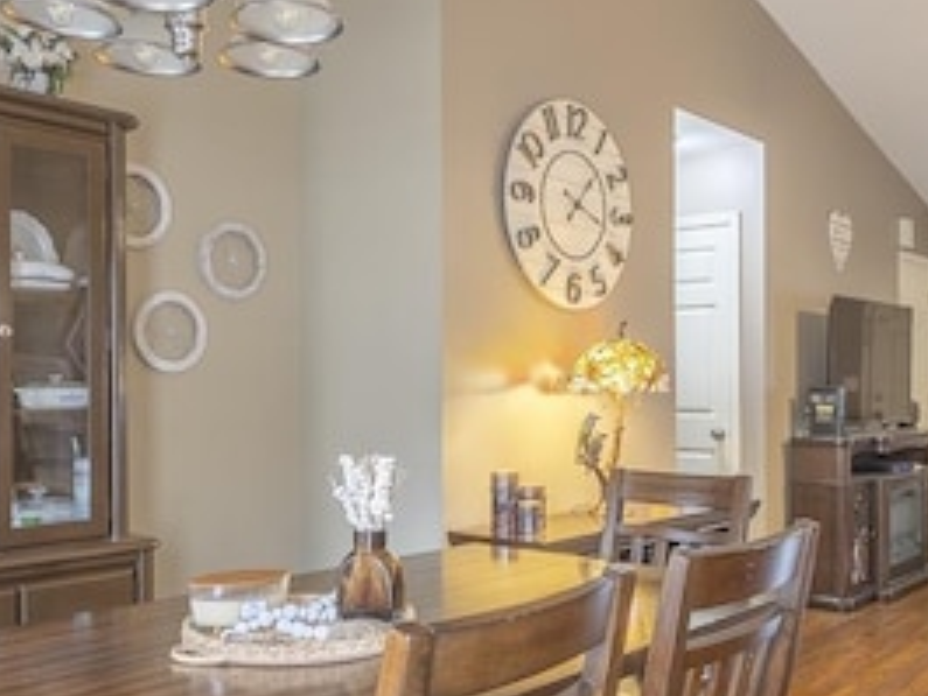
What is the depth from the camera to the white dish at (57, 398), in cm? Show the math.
Opposite edges: (15, 396), (90, 394)
Actual size across the view ≈ 20.4 cm
Size in pixels = √((90 - 15)² + (396 - 394)²) = 75 px
Focal length ≈ 1010 px
Depth = focal length × actual size / size in pixels = 1010 × 20.4 / 75 = 274.7 cm
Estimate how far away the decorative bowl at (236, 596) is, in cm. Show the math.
Opposite edges: (187, 602), (288, 590)
Actual size across the view ≈ 17.9 cm
Size in pixels = √((288 - 187)² + (602 - 590)²) = 102 px
Depth = focal length × actual size / size in pixels = 1010 × 17.9 / 102 = 177.2 cm
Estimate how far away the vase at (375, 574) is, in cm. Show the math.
Opposite edges: (370, 530), (370, 619)
Actual size across the view ≈ 15.6 cm
Size in pixels = 619 - 530 = 89 px
Depth = focal length × actual size / size in pixels = 1010 × 15.6 / 89 = 177.0 cm
